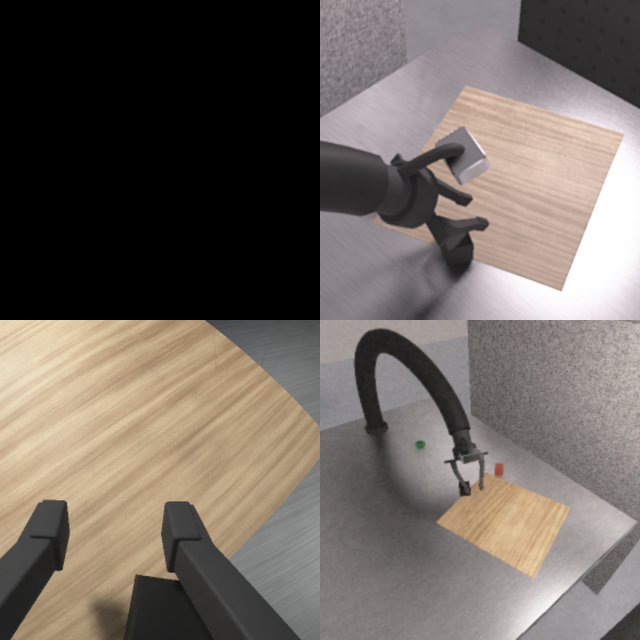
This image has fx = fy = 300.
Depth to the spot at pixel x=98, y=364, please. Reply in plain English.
Looking through the camera, the spot at pixel x=98, y=364 is about 158 millimeters away.
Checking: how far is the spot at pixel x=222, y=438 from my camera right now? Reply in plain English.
The distance between the lens and the spot at pixel x=222, y=438 is 152 millimeters.
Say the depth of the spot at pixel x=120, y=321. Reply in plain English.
Along the camera's viewing axis, the spot at pixel x=120, y=321 is 170 millimeters out.
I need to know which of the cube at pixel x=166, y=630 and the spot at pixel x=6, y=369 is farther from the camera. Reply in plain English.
Of the cube at pixel x=166, y=630 and the spot at pixel x=6, y=369, the camera is farther from the spot at pixel x=6, y=369.
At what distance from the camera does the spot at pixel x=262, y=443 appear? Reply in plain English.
The photo places the spot at pixel x=262, y=443 at a depth of 154 millimeters.
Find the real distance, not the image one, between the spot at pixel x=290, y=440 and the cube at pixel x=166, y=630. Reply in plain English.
The direct distance between the spot at pixel x=290, y=440 and the cube at pixel x=166, y=630 works out to 119 millimeters.
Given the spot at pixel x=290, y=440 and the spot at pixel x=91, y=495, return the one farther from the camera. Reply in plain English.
Between the spot at pixel x=290, y=440 and the spot at pixel x=91, y=495, the greater distance from the camera belongs to the spot at pixel x=290, y=440.
